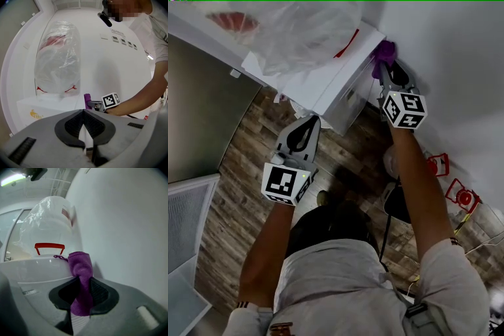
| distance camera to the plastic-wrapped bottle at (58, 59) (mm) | 132 |
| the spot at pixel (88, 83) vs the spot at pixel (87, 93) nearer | spot at pixel (87, 93) |
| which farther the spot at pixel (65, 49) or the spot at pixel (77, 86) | spot at pixel (77, 86) |
